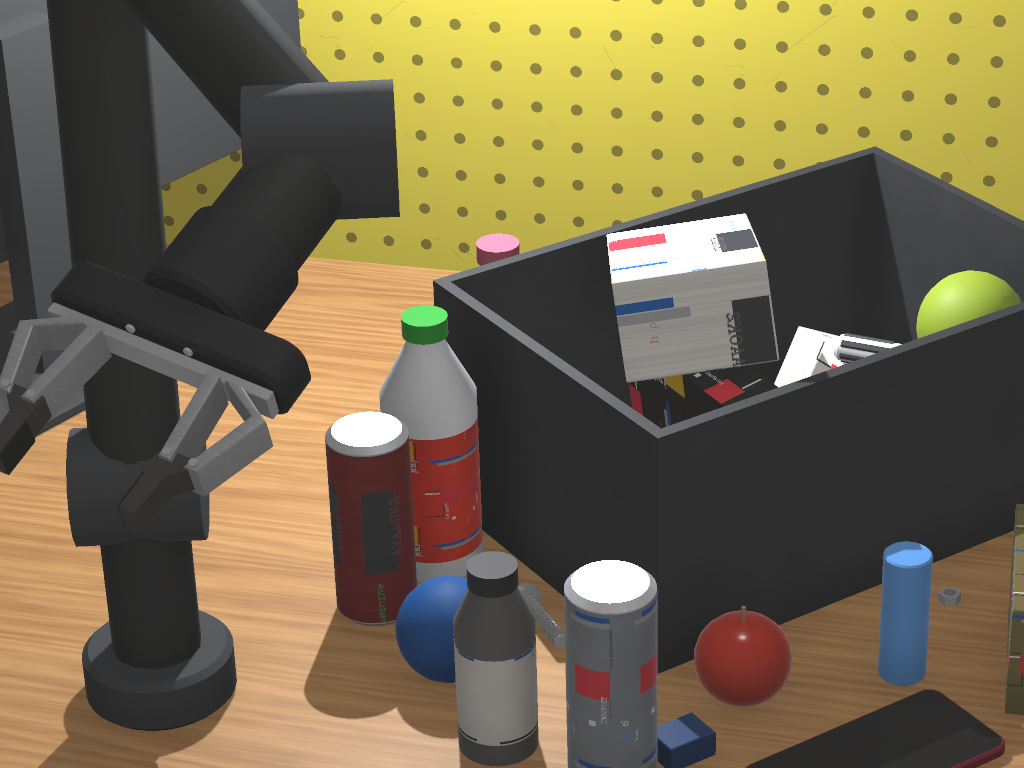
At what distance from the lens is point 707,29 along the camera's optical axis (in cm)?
209.0

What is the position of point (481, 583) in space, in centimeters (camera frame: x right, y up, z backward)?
(-1.8, -11.5, -150.7)

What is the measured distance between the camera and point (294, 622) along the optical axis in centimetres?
169.8

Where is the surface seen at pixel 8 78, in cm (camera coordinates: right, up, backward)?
(-36.1, 21.9, -187.3)

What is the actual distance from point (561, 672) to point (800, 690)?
0.491ft

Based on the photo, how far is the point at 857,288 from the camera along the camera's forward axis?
1.960 metres

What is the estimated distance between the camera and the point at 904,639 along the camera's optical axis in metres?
1.599

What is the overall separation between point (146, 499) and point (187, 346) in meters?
0.085

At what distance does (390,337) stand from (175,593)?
508mm

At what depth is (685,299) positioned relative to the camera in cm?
162.9

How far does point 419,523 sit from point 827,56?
1.942 ft

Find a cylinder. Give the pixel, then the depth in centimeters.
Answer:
(905, 613), 159.0 centimeters

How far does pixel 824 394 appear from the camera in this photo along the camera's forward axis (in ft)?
5.306

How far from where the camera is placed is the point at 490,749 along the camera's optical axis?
155.1 centimetres

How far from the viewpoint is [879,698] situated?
1.606 meters

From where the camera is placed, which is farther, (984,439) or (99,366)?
(984,439)

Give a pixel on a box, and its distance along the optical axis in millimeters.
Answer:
(691, 298), 1629 millimeters

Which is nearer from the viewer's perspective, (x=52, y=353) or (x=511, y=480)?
(x=511, y=480)

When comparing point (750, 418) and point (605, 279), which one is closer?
point (750, 418)
